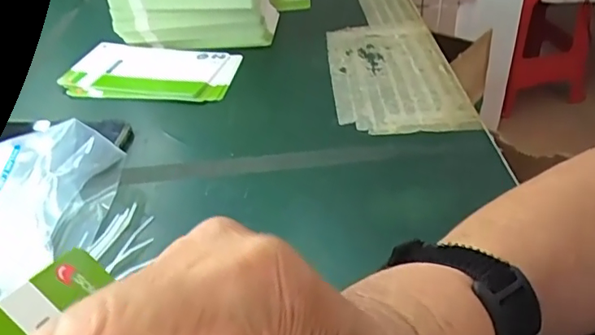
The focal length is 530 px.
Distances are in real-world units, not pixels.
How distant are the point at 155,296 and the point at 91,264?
106 millimetres

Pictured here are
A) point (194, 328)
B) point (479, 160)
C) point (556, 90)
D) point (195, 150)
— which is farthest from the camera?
point (556, 90)

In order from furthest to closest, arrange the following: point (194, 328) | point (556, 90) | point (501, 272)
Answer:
point (556, 90) > point (501, 272) > point (194, 328)

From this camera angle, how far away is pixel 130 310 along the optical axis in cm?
11.4

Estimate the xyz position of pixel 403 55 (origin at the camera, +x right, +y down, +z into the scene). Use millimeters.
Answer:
(123, -130, 615)

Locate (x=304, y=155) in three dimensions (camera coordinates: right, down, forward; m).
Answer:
(0.006, -0.011, 0.482)

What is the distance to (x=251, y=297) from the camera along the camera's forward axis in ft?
0.406

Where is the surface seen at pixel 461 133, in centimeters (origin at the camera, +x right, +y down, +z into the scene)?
(15.0, -3.1, 48.5)

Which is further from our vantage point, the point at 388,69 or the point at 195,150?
the point at 388,69

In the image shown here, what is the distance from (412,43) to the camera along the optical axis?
2.074 ft

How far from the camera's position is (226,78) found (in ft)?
1.983

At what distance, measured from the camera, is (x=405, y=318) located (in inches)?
7.52

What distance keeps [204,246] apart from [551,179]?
0.759 ft

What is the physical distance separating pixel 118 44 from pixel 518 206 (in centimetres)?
54.8

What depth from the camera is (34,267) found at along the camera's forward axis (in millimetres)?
387

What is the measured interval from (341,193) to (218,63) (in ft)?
0.896

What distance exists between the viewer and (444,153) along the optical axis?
466 mm

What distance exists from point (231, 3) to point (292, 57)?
0.319 feet

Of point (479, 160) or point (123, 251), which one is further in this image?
point (479, 160)

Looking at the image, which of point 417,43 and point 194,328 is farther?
point 417,43

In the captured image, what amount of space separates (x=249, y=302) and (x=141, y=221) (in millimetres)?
327

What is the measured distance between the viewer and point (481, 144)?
47.2 cm

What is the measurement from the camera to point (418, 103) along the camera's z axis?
1.732ft
